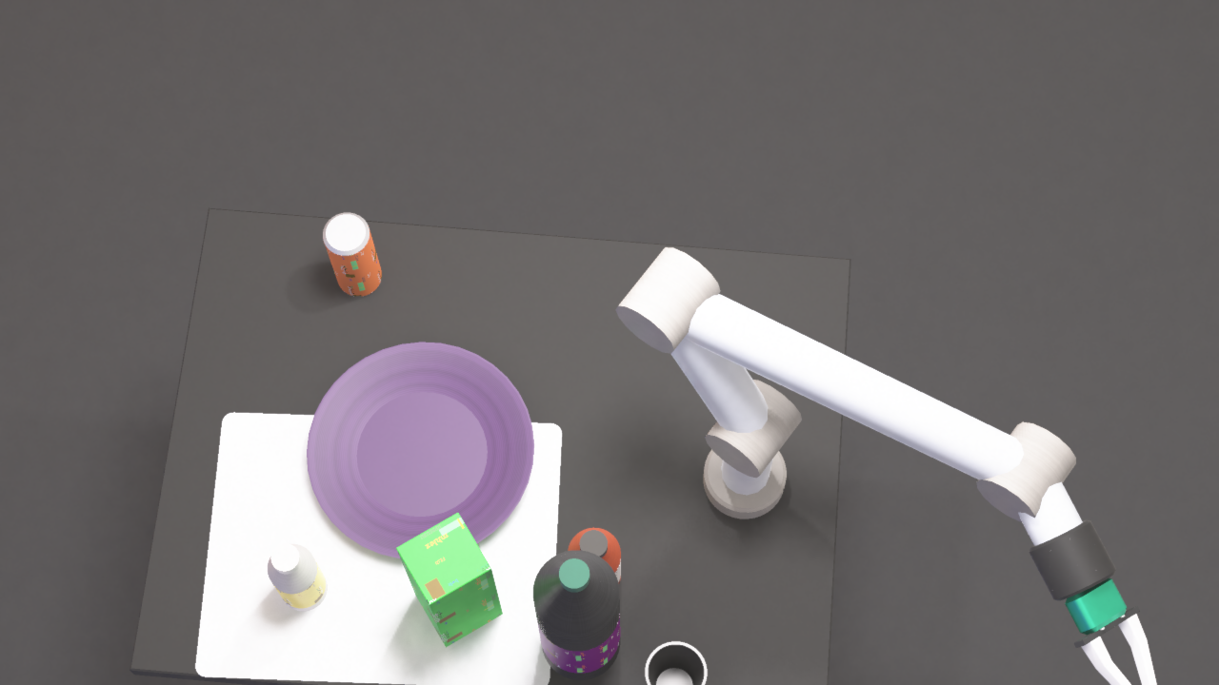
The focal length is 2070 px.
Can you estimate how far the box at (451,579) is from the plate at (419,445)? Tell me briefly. It's about 0.30 m.
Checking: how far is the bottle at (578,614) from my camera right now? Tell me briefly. The depth is 2.06 m.
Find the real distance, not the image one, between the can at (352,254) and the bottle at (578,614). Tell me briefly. Roughly 0.53 m in a straight line.
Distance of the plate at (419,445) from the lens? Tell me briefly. Somewhere near 2.39 m.
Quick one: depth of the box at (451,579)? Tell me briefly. Depth: 2.12 m.
